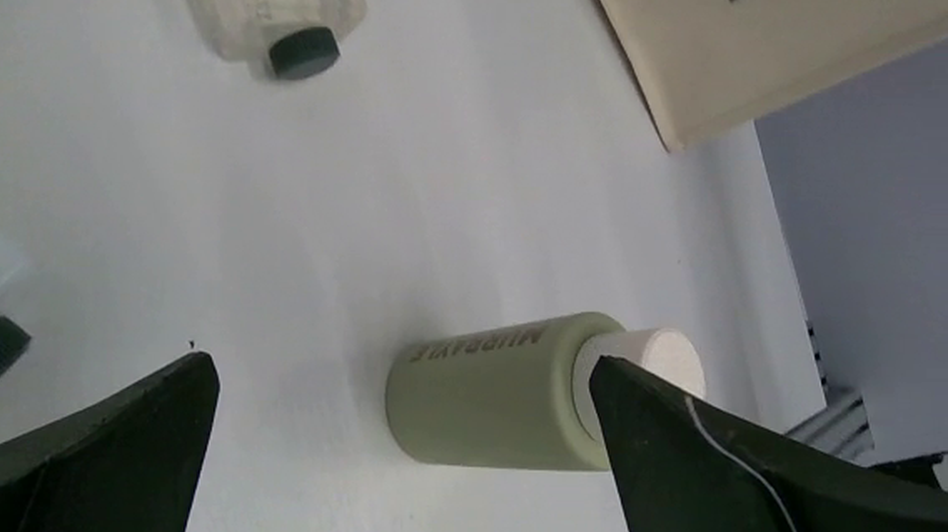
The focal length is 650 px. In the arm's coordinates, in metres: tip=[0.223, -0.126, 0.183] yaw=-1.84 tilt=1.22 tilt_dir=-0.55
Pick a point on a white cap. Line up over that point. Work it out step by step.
White cap: pixel (665, 351)
Where the gripper would land: (165, 410)
Error right in the picture ≈ 0.145 m
Error up in the picture ≈ 0.023 m
Picture right, in the arm's axes = (cos(yaw), sin(yaw)) = (cos(-1.84), sin(-1.84)) = (-0.266, -0.964)
Picture up, in the arm's axes = (-sin(yaw), cos(yaw)) = (0.964, -0.266)
Move = error right · picture right + error up · picture up = 0.145 · (-0.266, -0.964) + 0.023 · (0.964, -0.266) = (-0.016, -0.146) m
Target = tip + move = (0.223, -0.126) + (-0.016, -0.146) = (0.207, -0.272) m
Distance to move = √((-0.016)² + (-0.146)²) = 0.147 m
Lined up to begin with (within 0.02 m)? 0.147 ≥ 0.02, so no
